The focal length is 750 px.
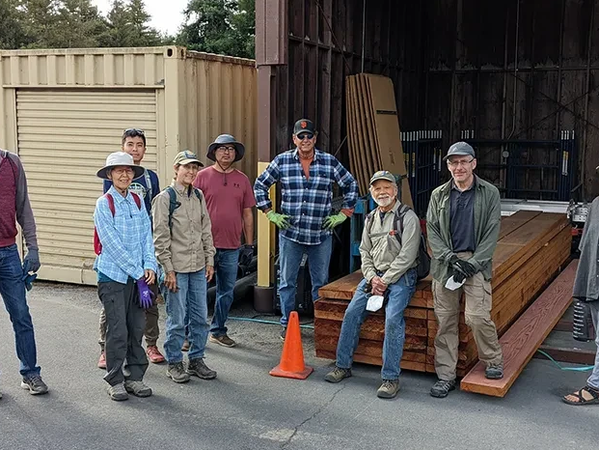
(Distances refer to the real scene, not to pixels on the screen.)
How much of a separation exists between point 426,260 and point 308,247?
157 cm

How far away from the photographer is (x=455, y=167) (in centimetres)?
591

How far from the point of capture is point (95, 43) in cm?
4906

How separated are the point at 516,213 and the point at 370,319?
568 centimetres

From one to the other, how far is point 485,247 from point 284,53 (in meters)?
3.68

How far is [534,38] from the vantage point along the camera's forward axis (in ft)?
48.3

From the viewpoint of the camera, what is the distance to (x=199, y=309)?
6.53m

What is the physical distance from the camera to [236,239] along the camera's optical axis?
285 inches

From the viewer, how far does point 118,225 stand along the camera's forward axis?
5783 millimetres

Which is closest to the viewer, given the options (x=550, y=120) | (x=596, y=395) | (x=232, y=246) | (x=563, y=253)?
(x=596, y=395)

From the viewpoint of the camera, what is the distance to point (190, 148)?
30.4 ft

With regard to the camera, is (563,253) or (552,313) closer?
(552,313)

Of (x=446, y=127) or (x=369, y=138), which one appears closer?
(x=369, y=138)

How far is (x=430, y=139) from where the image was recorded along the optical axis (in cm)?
1462

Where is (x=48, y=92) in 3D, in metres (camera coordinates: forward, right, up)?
(9.84, -3.30, 1.74)

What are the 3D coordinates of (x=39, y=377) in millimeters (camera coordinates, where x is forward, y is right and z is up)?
(6078, -2113, -1232)

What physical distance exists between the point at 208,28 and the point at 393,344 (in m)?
26.3

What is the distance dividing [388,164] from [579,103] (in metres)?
5.34

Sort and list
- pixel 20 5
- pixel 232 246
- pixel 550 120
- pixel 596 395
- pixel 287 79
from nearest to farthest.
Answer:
pixel 596 395 → pixel 232 246 → pixel 287 79 → pixel 550 120 → pixel 20 5

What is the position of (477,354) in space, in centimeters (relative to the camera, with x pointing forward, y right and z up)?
(649, 153, -111)

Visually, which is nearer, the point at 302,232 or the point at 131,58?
the point at 302,232

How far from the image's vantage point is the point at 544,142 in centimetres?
1461

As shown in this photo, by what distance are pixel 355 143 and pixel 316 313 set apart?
4469mm
